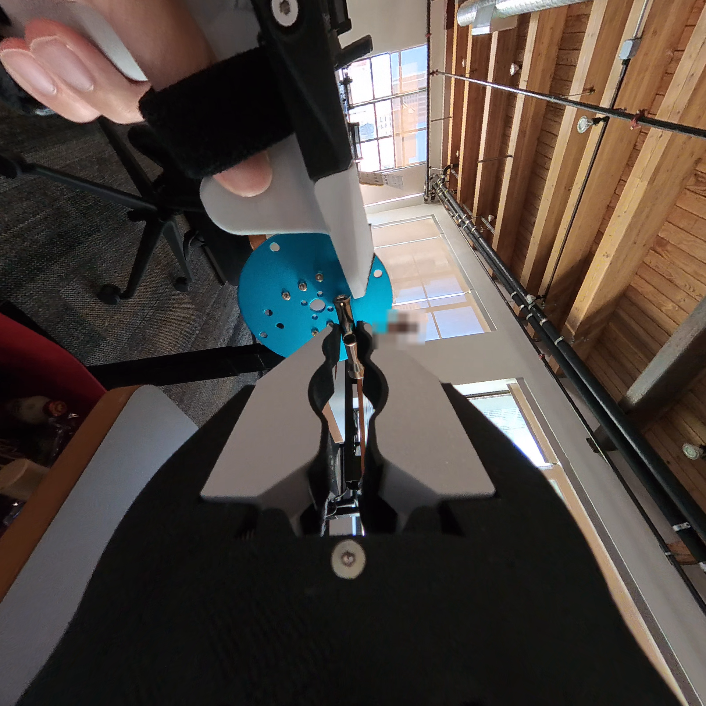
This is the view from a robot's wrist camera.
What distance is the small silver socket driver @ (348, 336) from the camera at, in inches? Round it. around 6 inches
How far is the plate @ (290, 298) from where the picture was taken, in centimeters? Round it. around 15 centimeters
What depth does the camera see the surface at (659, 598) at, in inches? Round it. around 97 inches
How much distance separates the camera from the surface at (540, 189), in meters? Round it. around 4.27 meters
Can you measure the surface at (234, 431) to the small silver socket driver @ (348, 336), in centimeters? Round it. around 8 centimeters
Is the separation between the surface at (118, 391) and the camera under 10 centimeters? no
